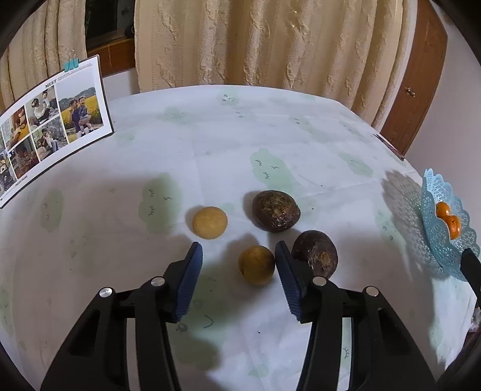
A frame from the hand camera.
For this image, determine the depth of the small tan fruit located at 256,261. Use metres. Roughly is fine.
0.11 metres.
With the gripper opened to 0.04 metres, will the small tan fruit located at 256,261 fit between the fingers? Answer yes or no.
Yes.
